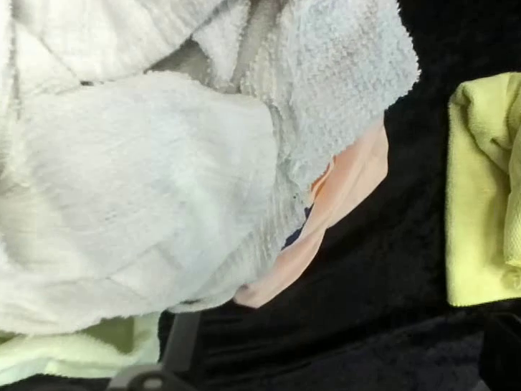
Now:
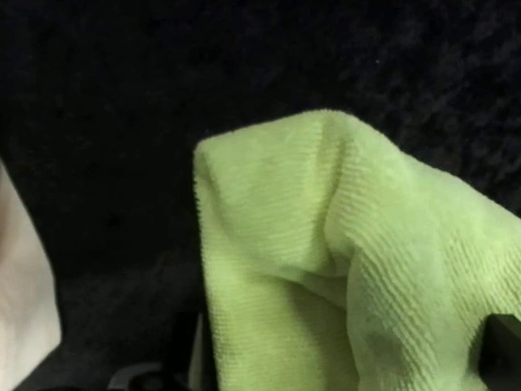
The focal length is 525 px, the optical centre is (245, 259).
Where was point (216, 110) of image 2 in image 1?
[459, 76]
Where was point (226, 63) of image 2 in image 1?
[466, 55]
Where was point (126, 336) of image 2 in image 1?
[408, 179]
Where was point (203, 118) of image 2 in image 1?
[454, 80]
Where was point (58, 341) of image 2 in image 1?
[383, 176]
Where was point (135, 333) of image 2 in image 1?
[411, 178]
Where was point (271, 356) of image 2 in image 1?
[472, 192]
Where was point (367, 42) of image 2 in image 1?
out of view
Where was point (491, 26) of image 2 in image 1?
out of view
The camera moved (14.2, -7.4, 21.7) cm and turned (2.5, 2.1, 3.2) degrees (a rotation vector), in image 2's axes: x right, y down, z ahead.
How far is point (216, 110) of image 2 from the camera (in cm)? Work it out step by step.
Match in image 1: (459, 76)
Lens distortion: small
With the camera's turn undone = (459, 76) rotated by (-2.5, -2.1, -3.2) degrees = (424, 93)
Disparity in x = 424 - 216 = 208 px
Pixels from centre = 424 - 245 = 179 px
Depth = (focal length * move right - pixels from centre * move ahead) / disparity = (525 * 14.2 - 179 * 21.7) / 208 = (7455 - 3884.3) / 208 = 3570.7 / 208 = 17.2 cm
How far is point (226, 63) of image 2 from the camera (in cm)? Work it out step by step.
Match in image 1: (466, 55)
Lens distortion: small
With the camera's turn undone = (466, 55) rotated by (-2.5, -2.1, -3.2) degrees = (430, 73)
Disparity in x = 430 - 226 = 204 px
Pixels from centre = 430 - 245 = 185 px
Depth = (focal length * move right - pixels from centre * move ahead) / disparity = (525 * 14.2 - 185 * 21.7) / 204 = (7455 - 4014.5) / 204 = 3440.5 / 204 = 16.9 cm
